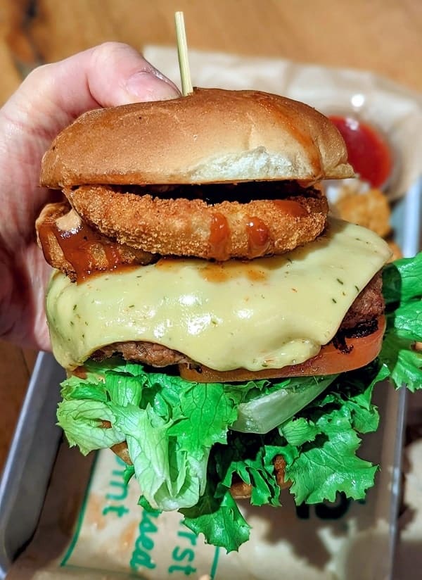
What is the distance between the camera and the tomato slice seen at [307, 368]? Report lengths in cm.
Roughly 27.1 centimeters.
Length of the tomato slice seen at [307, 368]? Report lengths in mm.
It's 68 millimeters long.
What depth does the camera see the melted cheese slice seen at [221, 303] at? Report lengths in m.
It's roughly 0.264 meters from the lens.
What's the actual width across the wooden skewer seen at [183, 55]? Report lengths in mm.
Close to 3 millimeters.
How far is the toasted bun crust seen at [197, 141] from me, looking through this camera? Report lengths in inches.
The toasted bun crust seen at [197, 141] sits about 9.7 inches away.
